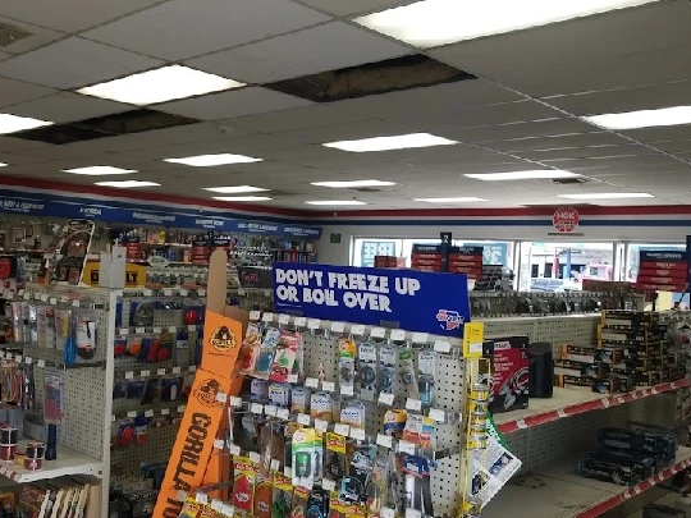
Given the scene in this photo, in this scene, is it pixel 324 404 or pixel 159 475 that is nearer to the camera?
pixel 324 404

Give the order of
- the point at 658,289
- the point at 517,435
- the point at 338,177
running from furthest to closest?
the point at 338,177 > the point at 658,289 > the point at 517,435

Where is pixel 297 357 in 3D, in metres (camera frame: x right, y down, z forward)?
(-0.22, 0.45, 3.26)

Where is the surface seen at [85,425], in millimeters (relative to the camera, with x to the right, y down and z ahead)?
(-1562, 998, 4193)

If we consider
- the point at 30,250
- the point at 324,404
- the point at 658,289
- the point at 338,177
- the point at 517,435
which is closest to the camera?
the point at 324,404

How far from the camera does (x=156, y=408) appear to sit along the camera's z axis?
4787 millimetres

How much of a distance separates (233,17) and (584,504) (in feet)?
10.0

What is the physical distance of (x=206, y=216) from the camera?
580 inches

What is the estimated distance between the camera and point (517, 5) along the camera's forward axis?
10.9ft

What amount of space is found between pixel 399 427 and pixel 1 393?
2.93 metres

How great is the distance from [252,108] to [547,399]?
332 centimetres

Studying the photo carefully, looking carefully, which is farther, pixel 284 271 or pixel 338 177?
pixel 338 177

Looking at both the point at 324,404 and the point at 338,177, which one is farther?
the point at 338,177

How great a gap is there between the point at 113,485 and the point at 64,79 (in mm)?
2801

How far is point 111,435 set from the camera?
4502 mm

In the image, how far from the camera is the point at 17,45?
4103mm

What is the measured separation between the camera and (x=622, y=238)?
12.6 metres

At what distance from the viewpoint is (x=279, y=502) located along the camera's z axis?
318 cm

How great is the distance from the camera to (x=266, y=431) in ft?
10.8

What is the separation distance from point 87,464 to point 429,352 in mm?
2285

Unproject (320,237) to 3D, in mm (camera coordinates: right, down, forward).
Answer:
(-608, -525, 17164)

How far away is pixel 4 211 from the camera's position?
11341 mm

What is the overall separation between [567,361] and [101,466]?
279 centimetres
